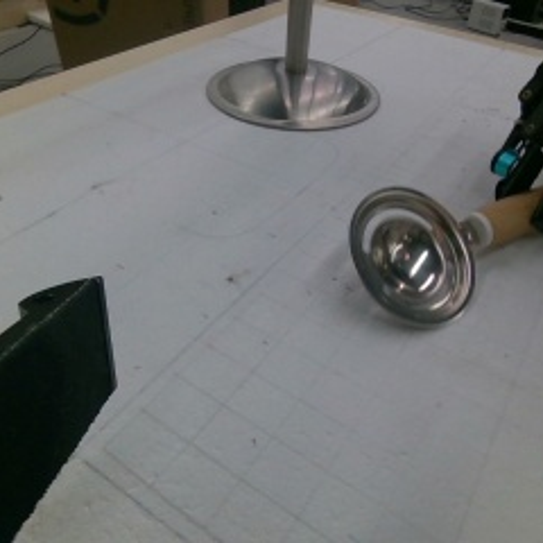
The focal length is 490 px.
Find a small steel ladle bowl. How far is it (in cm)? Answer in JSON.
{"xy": [410, 254], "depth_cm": 25.0}
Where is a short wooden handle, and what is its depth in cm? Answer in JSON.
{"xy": [510, 220], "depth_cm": 27.0}
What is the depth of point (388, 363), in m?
0.21
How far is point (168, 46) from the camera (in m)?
0.50
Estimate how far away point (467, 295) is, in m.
0.24
